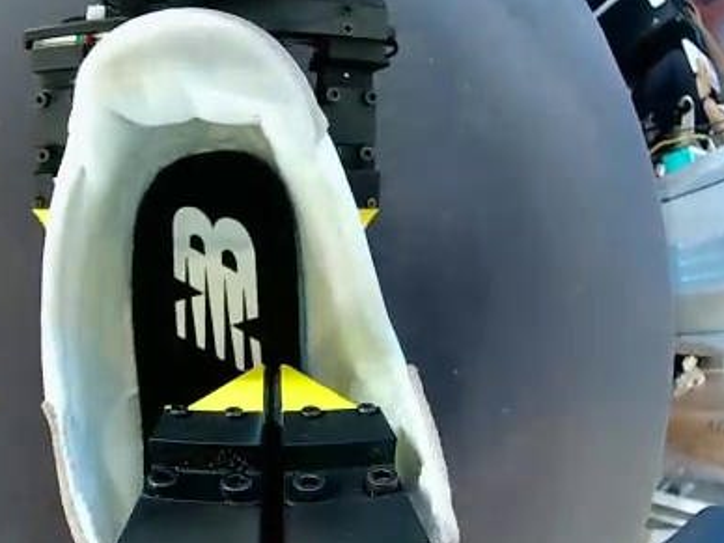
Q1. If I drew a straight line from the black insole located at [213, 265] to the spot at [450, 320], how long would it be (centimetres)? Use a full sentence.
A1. The 3D distance between the black insole located at [213, 265] and the spot at [450, 320] comes to 12.2 cm.

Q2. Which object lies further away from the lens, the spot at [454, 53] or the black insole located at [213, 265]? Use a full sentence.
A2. Checking the spot at [454, 53] against the black insole located at [213, 265], the farther from the camera turns out to be the spot at [454, 53].

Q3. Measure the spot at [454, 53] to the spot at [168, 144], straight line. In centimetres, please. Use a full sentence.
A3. A straight line from the spot at [454, 53] to the spot at [168, 144] would be 19.2 cm long.

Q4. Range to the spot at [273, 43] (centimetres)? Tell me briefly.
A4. The depth of the spot at [273, 43] is 6.3 cm.

